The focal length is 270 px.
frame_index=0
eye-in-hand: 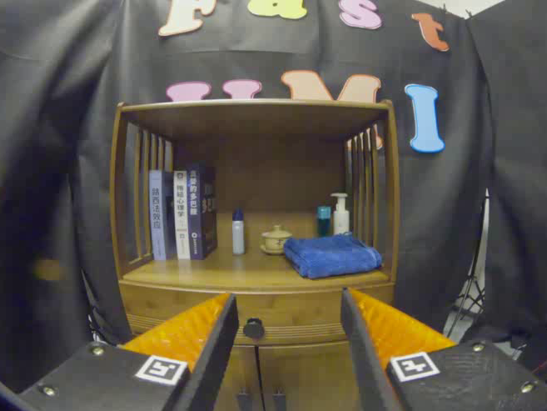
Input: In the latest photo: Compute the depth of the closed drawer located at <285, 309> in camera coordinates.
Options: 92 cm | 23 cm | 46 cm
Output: 46 cm
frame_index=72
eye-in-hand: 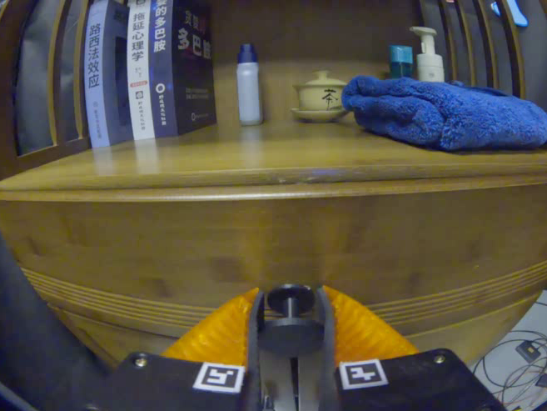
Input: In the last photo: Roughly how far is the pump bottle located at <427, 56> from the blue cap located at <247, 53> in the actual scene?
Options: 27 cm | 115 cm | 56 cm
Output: 27 cm
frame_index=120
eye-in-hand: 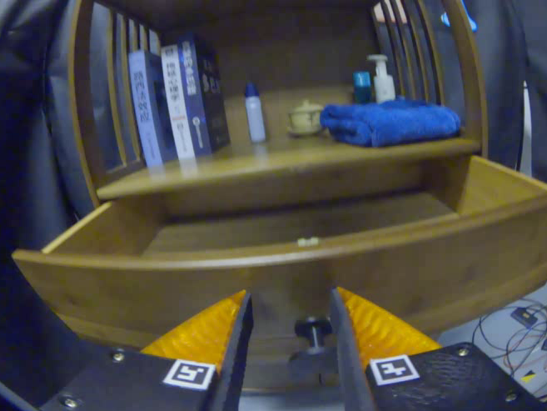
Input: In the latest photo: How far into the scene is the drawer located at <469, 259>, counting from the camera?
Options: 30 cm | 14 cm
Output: 14 cm
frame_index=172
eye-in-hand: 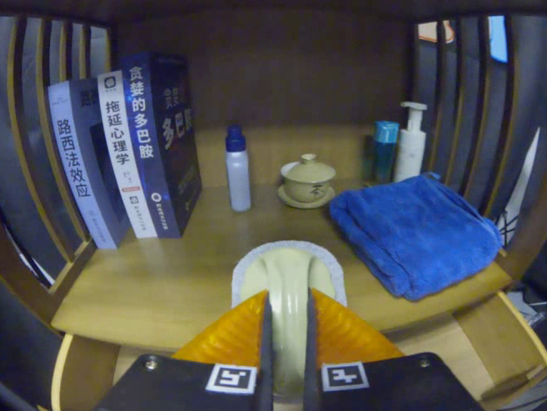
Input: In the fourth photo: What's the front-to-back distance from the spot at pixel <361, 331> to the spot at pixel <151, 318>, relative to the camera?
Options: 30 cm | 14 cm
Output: 14 cm
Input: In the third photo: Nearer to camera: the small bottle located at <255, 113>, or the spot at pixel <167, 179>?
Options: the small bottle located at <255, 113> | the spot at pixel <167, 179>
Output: the spot at pixel <167, 179>
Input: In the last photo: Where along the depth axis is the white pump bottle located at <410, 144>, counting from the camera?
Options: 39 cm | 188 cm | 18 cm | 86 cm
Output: 39 cm
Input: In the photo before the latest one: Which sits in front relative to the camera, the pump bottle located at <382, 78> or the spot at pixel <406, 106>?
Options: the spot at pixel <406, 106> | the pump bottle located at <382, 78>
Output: the spot at pixel <406, 106>
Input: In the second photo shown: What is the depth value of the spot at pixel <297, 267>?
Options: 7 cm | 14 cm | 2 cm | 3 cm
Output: 14 cm
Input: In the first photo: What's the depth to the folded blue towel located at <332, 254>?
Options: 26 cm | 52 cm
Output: 52 cm
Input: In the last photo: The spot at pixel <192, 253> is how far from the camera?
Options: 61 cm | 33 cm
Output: 33 cm
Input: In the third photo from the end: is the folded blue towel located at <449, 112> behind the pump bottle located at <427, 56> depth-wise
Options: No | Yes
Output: No
